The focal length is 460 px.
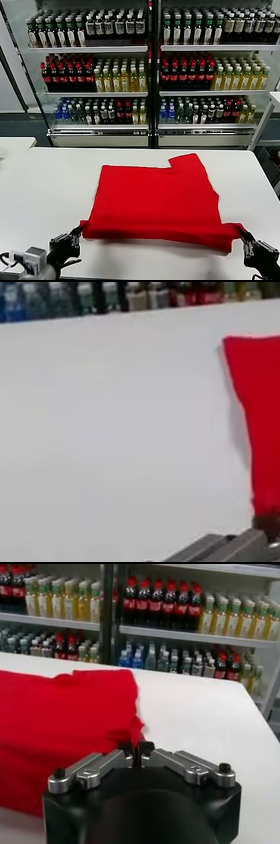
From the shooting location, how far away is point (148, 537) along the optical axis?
334 mm

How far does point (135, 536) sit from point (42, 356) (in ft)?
1.007

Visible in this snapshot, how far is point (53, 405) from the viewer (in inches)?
19.39

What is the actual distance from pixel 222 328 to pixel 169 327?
0.068 metres

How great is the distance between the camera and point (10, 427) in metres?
0.473

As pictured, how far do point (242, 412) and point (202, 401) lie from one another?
0.046 meters

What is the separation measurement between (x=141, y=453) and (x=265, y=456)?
0.113 meters

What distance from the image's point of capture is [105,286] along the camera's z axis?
1382 millimetres

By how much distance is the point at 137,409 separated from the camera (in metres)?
0.463

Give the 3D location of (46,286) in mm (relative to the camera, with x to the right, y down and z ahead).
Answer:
(-258, -391, 1418)

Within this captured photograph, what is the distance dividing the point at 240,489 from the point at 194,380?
0.169 metres

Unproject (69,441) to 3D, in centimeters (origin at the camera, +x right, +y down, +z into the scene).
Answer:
(-6.0, 1.7, 44.1)

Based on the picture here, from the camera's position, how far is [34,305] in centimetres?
139.1

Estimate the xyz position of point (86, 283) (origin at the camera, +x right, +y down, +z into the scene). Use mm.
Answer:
(-145, -400, 1392)

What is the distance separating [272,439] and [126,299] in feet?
3.727

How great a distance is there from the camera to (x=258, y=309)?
60.2 centimetres

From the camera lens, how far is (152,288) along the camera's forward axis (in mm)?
1362

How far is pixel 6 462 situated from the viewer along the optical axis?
433mm
